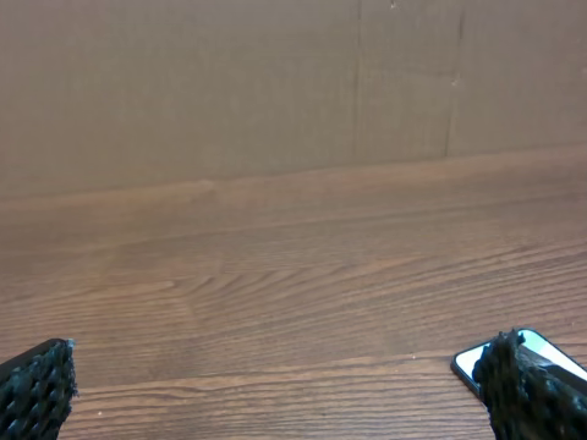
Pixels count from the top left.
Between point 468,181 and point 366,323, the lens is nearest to point 366,323.
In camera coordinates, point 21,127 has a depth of 54.0 centimeters.
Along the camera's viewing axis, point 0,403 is 6.5 centimeters out.
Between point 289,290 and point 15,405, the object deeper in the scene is point 289,290.
